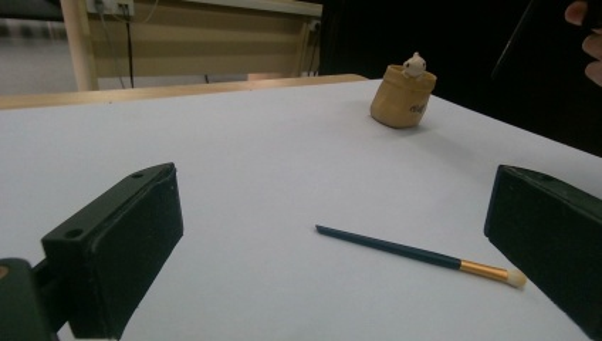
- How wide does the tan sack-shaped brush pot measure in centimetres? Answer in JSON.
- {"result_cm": 7.0}
